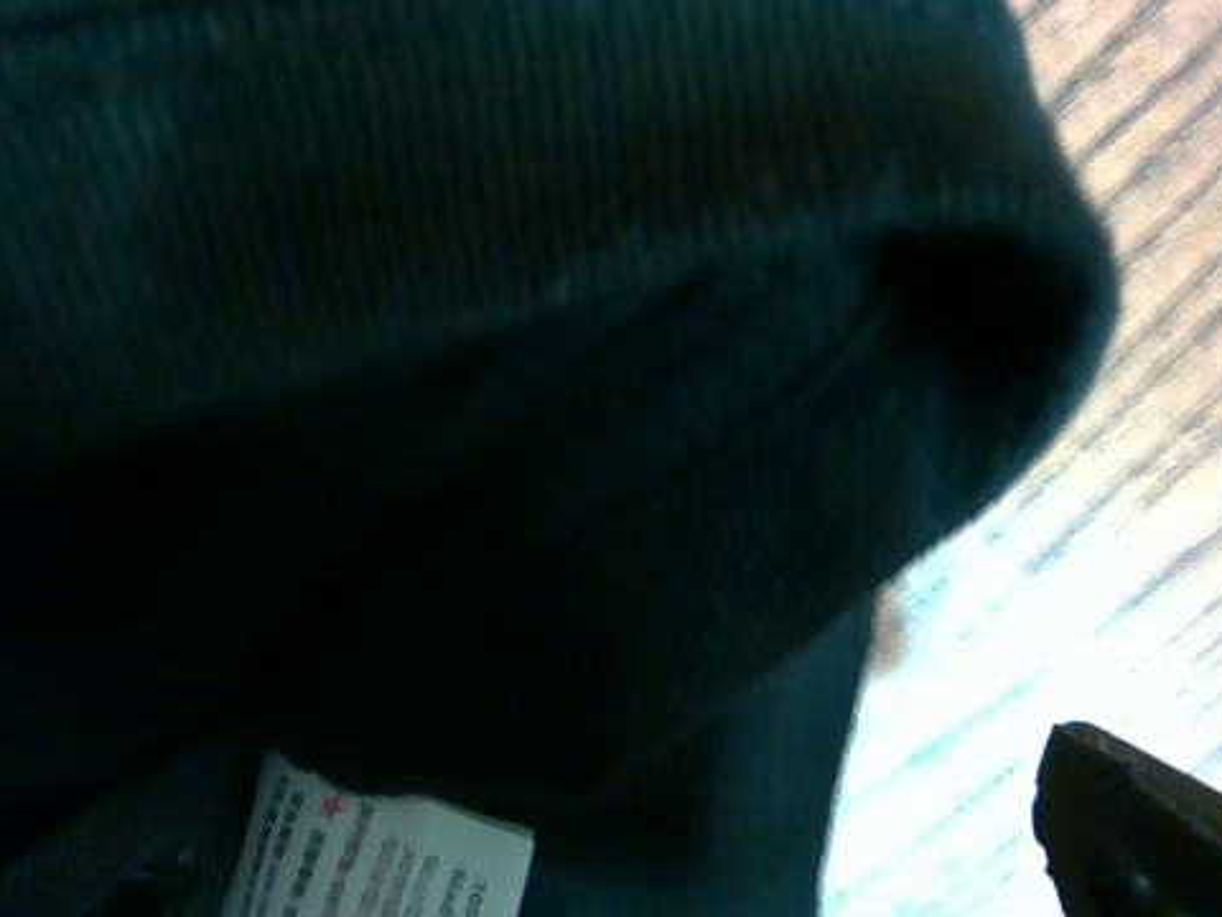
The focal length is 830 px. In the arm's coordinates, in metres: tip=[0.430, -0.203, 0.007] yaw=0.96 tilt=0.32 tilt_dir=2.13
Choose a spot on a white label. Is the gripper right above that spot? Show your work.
White label: pixel (378, 836)
Spot straight below the gripper: (636, 736)
Error right in the image ≈ -0.031 m
Error up in the image ≈ -0.013 m
Image right, in the arm's axes = (cos(yaw), sin(yaw)) = (cos(0.96), sin(0.96)) = (0.574, 0.819)
Image up, in the arm's axes = (-sin(yaw), cos(yaw)) = (-0.819, 0.574)
Move = error right × image right + error up × image up = -0.031 × (0.574, 0.819) + (-0.013) × (-0.819, 0.574) = (-0.007, -0.033) m
Target = tip + move = (0.430, -0.203) + (-0.007, -0.033) = (0.423, -0.236) m
Distance to move = √((-0.007)² + (-0.033)²) = 0.034 m
Lined up (within 0.02 m)? 0.034 ≥ 0.02, so no
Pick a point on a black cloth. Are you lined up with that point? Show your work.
Black cloth: pixel (395, 332)
Spot straight below the gripper: (636, 736)
Error right in the image ≈ -0.025 m
Error up in the image ≈ 0.047 m
Image right, in the arm's axes = (cos(yaw), sin(yaw)) = (cos(0.96), sin(0.96)) = (0.574, 0.819)
Image up, in the arm's axes = (-sin(yaw), cos(yaw)) = (-0.819, 0.574)
Move = error right × image right + error up × image up = -0.025 × (0.574, 0.819) + 0.047 × (-0.819, 0.574) = (-0.053, 0.007) m
Target = tip + move = (0.430, -0.203) + (-0.053, 0.007) = (0.377, -0.196) m
Distance to move = √((-0.053)² + 0.007²) = 0.053 m
Lined up (within 0.02 m)? 0.053 ≥ 0.02, so no
